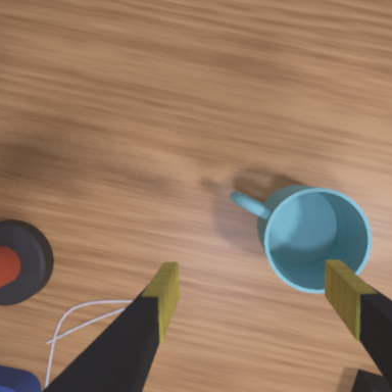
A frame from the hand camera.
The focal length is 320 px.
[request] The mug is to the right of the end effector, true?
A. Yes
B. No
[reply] A.
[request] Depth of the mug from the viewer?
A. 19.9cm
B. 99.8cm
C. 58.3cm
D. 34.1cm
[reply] D.
